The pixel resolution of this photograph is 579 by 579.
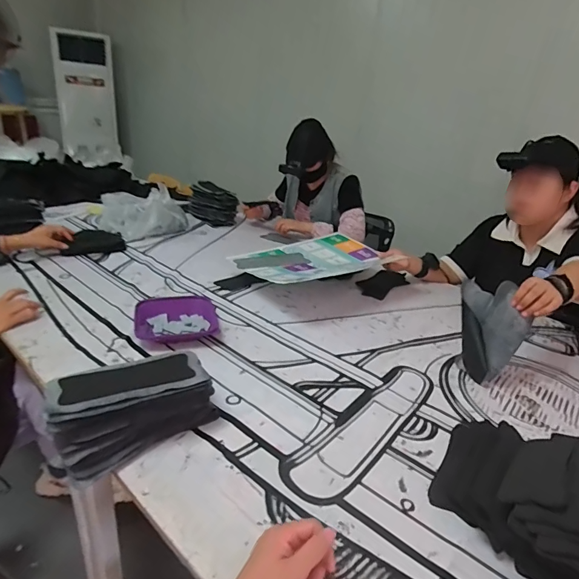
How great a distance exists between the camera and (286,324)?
108.5 cm

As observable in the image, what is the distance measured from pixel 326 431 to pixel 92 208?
69.30 inches

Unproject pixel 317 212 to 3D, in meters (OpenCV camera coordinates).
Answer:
(0.132, -0.370, 1.932)

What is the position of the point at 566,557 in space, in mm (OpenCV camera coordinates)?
(297, 287, 432)

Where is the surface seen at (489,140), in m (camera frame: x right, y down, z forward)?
(1.107, -0.822, 2.230)

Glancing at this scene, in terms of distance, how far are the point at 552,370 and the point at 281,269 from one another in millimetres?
753

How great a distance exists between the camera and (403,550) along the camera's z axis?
54.3 centimetres

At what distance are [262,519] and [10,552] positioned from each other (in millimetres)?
1284

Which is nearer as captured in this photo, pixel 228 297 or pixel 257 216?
pixel 228 297

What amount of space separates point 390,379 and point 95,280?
0.95 meters

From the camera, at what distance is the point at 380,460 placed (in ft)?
2.22

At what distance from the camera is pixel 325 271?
120.3 centimetres

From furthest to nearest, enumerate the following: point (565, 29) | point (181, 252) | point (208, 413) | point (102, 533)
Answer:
point (565, 29), point (181, 252), point (102, 533), point (208, 413)

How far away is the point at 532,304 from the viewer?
0.85 m

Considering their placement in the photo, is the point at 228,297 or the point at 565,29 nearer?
the point at 228,297

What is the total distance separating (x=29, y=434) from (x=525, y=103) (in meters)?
2.60

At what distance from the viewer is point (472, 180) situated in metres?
2.32

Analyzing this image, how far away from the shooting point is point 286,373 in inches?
34.87

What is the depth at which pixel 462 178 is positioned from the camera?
2.35 metres

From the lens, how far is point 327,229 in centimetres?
179.6

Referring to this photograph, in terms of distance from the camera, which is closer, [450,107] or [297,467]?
[297,467]

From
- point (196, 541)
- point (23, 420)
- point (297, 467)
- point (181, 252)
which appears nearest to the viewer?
point (196, 541)

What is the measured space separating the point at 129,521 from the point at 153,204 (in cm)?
120.8
